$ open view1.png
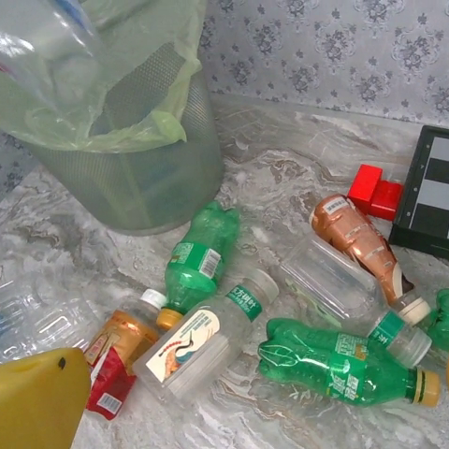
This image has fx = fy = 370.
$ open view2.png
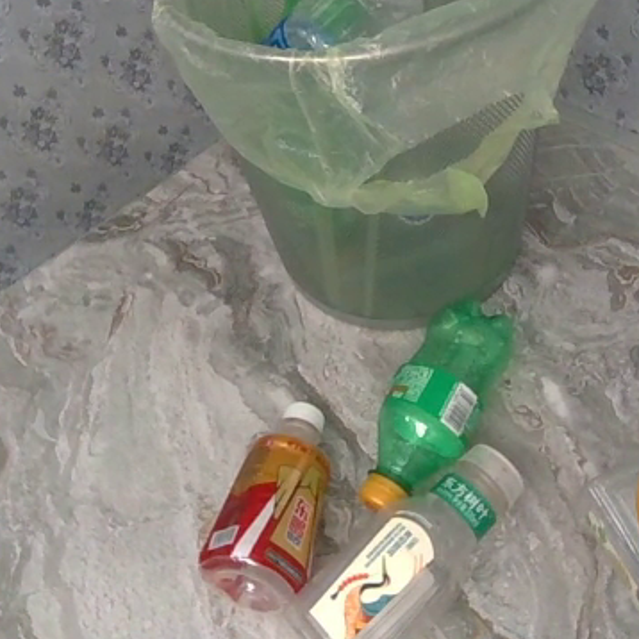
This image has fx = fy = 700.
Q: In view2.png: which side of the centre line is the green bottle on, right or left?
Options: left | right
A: right
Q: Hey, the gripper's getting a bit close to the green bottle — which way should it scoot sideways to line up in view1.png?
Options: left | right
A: right
